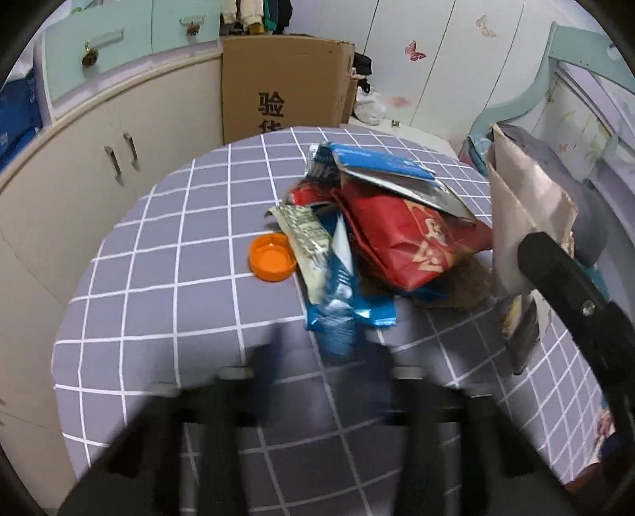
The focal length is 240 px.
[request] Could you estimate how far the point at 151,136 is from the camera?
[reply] Maybe 52.3 centimetres.
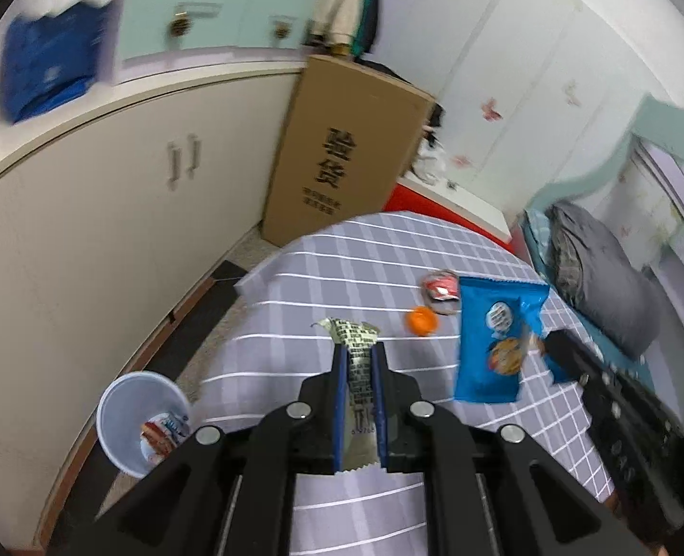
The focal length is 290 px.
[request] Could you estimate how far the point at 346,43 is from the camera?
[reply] Maybe 85.7 centimetres.
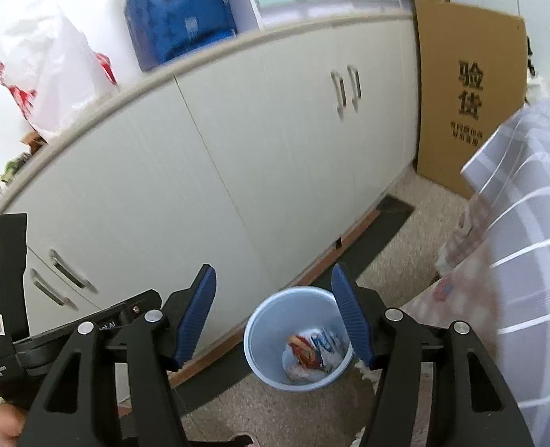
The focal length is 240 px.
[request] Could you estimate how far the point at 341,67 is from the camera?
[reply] Maybe 48.9 centimetres.
